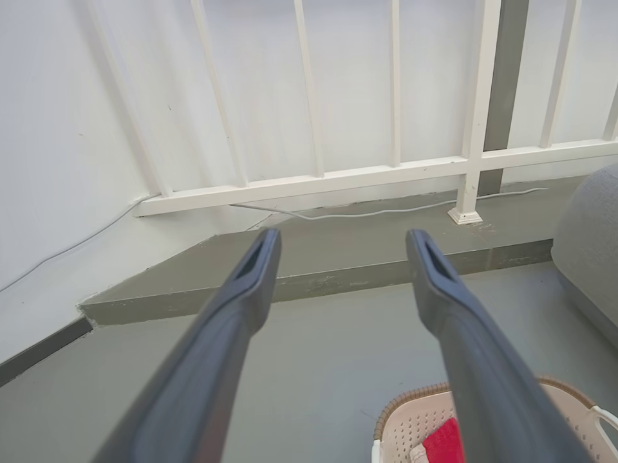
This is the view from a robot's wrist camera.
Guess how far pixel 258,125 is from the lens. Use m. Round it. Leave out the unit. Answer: 0.93
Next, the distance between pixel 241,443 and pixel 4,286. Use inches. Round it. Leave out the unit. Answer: 22
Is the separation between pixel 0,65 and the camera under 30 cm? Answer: no
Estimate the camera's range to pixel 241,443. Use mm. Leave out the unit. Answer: 534
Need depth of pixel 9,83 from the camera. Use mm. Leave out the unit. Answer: 539
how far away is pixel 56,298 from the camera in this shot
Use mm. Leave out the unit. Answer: 720
